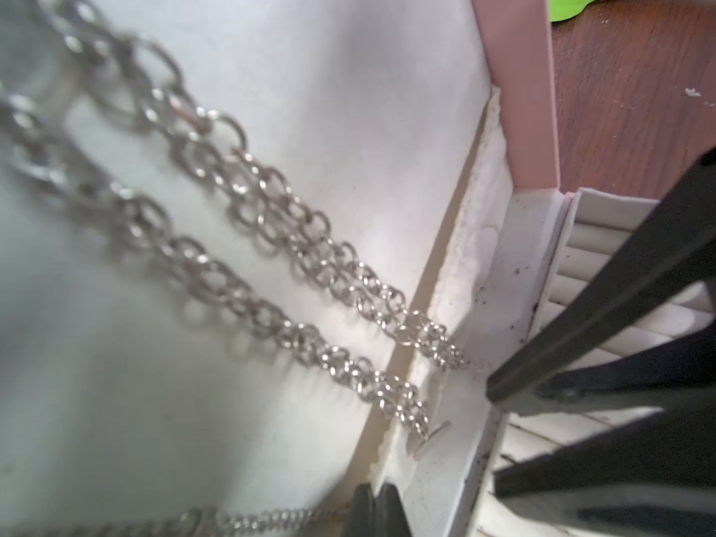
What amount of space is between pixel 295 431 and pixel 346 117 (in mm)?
68

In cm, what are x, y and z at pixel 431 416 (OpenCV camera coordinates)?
(2.8, 5.3, 12.3)

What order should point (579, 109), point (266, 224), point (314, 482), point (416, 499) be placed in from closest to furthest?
point (266, 224), point (314, 482), point (416, 499), point (579, 109)

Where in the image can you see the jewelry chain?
(251, 191)

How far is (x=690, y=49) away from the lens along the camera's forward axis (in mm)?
244

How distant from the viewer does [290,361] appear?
7.5 cm

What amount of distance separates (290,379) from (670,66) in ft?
1.089

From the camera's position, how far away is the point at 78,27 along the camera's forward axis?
0.045 meters

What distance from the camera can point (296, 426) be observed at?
0.080 metres

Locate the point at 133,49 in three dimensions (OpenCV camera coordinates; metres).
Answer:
(-0.030, -0.027, 0.048)

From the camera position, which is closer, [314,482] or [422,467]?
[314,482]

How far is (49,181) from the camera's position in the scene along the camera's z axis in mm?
44

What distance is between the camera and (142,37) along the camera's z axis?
48 millimetres

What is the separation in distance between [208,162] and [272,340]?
0.034 metres

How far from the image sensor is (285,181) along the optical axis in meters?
0.066

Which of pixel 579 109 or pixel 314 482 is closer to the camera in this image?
pixel 314 482

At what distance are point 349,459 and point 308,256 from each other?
60mm

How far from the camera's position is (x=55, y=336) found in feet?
0.149
